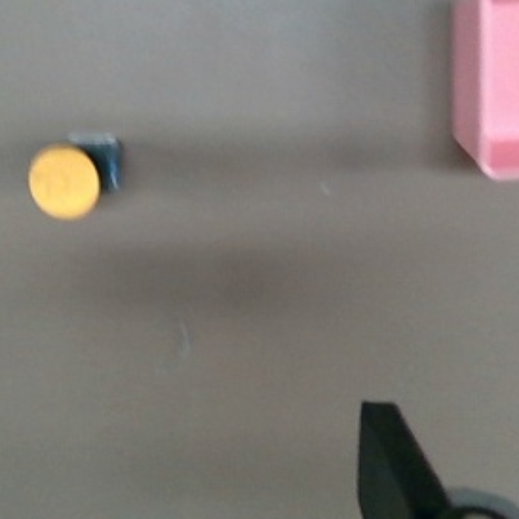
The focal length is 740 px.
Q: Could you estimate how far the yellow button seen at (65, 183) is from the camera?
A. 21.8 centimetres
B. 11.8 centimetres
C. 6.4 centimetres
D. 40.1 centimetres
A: D
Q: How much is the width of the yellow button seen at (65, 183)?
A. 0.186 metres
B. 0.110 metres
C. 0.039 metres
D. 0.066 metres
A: C
